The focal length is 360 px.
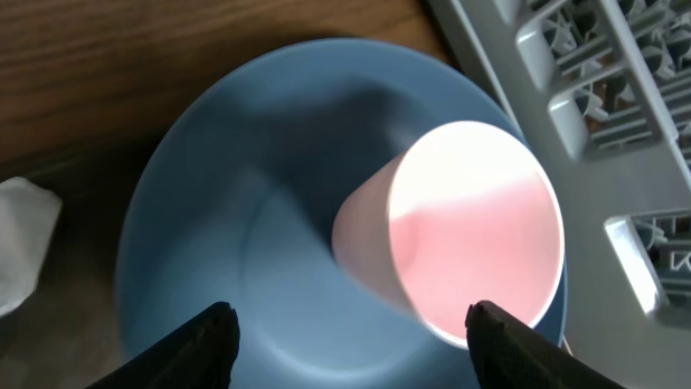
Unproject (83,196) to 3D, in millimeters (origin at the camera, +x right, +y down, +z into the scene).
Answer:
(-116, 1, 160)

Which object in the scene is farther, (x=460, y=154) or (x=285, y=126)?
(x=285, y=126)

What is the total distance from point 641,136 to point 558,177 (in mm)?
46

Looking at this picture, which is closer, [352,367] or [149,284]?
[149,284]

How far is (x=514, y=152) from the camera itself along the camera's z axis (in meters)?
0.135

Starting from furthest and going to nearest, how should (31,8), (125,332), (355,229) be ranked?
(31,8) → (355,229) → (125,332)

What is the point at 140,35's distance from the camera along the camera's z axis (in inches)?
7.06

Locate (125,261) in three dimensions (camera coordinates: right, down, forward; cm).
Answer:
(-7.1, 2.2, 11.8)

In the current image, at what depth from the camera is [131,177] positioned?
0.549 ft

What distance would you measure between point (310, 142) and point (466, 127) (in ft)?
0.288

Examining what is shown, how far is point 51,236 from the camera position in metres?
0.151

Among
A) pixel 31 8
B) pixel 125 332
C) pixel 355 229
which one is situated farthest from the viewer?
pixel 31 8

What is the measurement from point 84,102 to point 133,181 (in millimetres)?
43

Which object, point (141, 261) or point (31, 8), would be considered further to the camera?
point (31, 8)

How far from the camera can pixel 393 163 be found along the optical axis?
0.402ft

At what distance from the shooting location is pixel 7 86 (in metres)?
0.158

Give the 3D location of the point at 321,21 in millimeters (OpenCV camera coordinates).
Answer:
(-14, -103, 215)

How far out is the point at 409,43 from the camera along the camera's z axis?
235 mm

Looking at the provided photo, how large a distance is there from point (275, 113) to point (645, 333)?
228 mm

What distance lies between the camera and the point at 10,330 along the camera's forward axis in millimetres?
144

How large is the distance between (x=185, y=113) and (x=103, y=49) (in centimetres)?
8.2

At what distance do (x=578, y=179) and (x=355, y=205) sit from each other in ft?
0.410

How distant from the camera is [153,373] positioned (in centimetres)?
6.4
